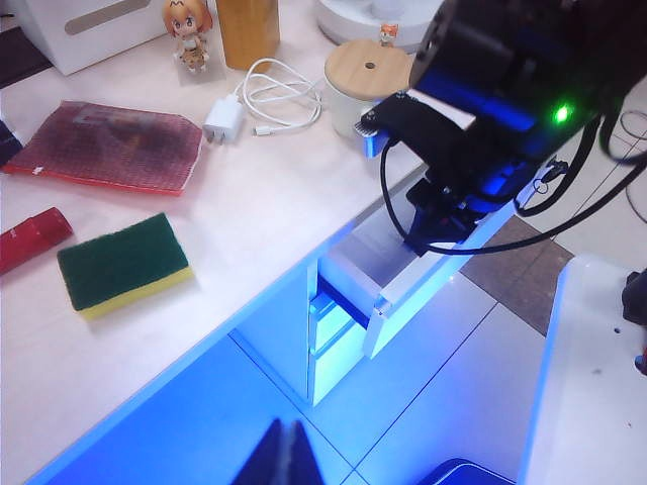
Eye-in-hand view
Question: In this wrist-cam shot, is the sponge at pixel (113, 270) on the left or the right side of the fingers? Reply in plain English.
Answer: To center on the sponge at pixel (113, 270), the arm must translate left.

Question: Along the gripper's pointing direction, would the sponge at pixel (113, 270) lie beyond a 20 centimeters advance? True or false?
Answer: True

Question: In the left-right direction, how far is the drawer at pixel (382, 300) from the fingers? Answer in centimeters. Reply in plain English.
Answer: Laterally, the drawer at pixel (382, 300) lies away from the gripper tips by 6.0 centimeters right.

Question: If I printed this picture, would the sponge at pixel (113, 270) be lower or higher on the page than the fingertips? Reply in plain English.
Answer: The sponge at pixel (113, 270) is higher in the picture.

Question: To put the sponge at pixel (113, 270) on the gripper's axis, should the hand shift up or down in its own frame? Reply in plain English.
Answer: To aim directly at the sponge at pixel (113, 270), the end effector must shift, in its own frame, down.

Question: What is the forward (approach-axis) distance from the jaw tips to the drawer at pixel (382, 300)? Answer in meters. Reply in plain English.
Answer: In the pointing direction, the distance still to close between the jaws and the drawer at pixel (382, 300) is 0.339 meters.

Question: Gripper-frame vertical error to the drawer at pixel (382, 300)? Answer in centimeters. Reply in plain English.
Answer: For the arm to point straight at the drawer at pixel (382, 300), its up/down shift in the gripper's frame is 21.4 centimeters down.

